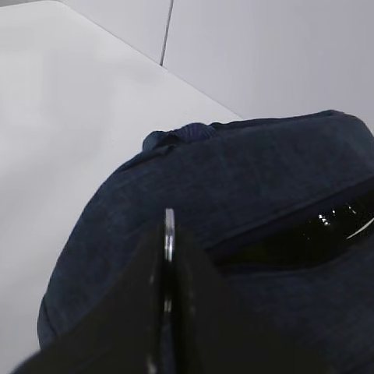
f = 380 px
Going by depth from the camera, is the spot at column 42, row 136 the nearer one relative to the spot at column 165, row 235? (yes/no) Answer: no
How far away does the spot at column 359, row 16 sit from the point where this was shot? Answer: 414 millimetres
Next: the spot at column 12, row 327 or the spot at column 167, row 58, which is closer to the camera? Answer: the spot at column 12, row 327
